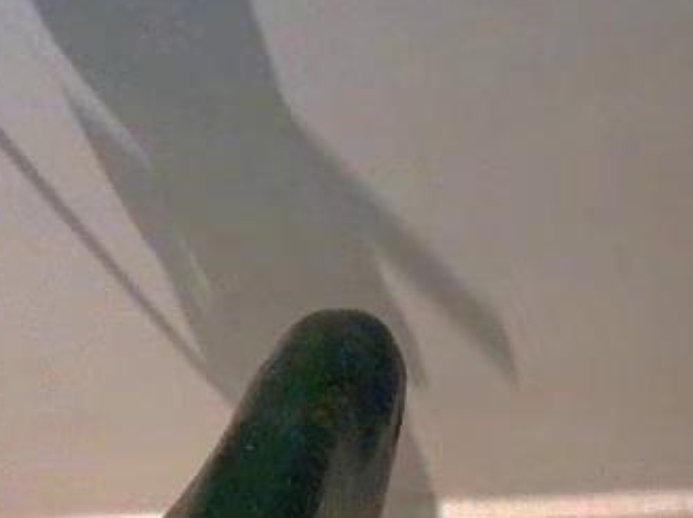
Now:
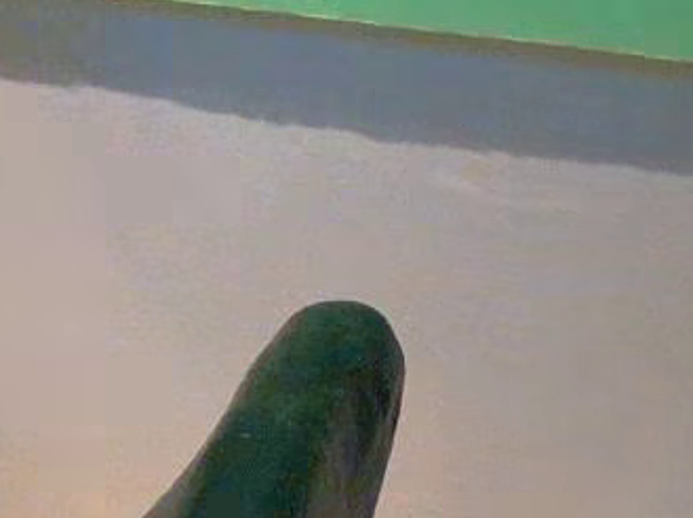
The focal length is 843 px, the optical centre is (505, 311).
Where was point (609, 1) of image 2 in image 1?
out of view
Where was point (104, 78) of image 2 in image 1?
out of view
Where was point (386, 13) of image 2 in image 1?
out of view
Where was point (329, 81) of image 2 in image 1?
out of view
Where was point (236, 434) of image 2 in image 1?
on the gripper
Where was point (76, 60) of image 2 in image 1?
out of view
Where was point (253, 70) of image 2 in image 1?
out of view
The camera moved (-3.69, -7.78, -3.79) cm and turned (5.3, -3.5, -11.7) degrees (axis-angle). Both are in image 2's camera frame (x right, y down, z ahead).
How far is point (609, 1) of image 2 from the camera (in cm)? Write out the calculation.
Same point in image 1: out of view, so can't triangulate
Depth by eye ≈ 27.8 cm
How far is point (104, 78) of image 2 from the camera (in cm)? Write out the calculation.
Same point in image 1: out of view, so can't triangulate
Depth by eye ≈ 35.8 cm
